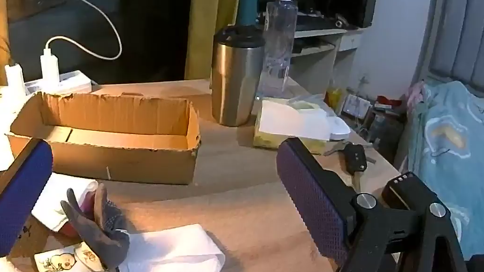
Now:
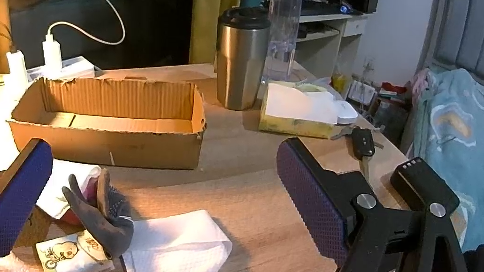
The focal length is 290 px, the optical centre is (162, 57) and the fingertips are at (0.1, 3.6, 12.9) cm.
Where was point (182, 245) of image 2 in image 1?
[177, 257]
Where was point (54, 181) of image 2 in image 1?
[52, 194]
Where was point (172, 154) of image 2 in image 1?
[168, 170]
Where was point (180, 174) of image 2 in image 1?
[175, 189]
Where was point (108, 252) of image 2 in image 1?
[104, 263]
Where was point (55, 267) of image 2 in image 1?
out of view
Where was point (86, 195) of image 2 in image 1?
[83, 208]
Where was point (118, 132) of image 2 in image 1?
[114, 147]
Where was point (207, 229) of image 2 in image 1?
[201, 242]
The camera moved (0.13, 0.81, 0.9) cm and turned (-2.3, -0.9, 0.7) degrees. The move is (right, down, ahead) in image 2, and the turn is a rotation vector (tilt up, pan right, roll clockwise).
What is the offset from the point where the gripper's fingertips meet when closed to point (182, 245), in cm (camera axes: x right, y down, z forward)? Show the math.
Same point in image 1: (177, 257)
Lens distortion: too large to triangulate
Depth by eye: about 24.3 cm
Right of the camera: about 1.9 cm
Down from the camera: about 18.6 cm
From the fingertips = (right, down, depth) - fingertips = (1.9, 18.6, 24.3) - (0.1, 3.6, 12.9) = (1.8, 15.0, 11.4) cm
Would closing now pinch that exact spot? no
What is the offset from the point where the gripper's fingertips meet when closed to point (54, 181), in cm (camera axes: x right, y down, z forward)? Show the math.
Same point in image 1: (52, 194)
Lens distortion: too large to triangulate
Depth by eye: about 28.7 cm
Right of the camera: about -12.2 cm
Down from the camera: about 13.9 cm
From the fingertips = (right, down, depth) - fingertips = (-12.2, 13.9, 28.7) - (0.1, 3.6, 12.9) = (-12.3, 10.3, 15.8) cm
Would closing now pinch that exact spot? no
